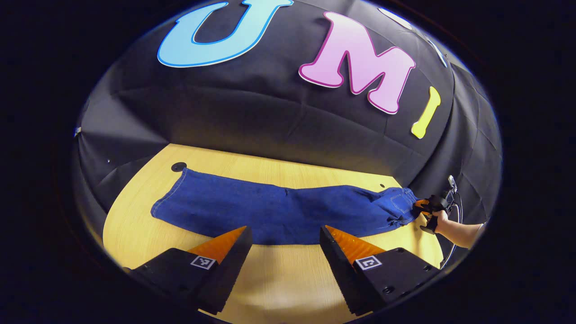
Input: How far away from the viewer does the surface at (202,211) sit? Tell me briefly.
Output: Somewhere near 10.0 inches.
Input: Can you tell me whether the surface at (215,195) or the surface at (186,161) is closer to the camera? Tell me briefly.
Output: The surface at (215,195) is nearer.
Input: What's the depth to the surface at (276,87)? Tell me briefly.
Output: Estimated at 11.5 inches.
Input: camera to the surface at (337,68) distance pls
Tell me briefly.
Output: 9.8 inches, roughly.
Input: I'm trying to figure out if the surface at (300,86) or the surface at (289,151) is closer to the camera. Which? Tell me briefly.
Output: The surface at (300,86) is the nearer one.
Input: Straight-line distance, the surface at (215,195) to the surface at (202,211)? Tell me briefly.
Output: I get 2.3 inches.
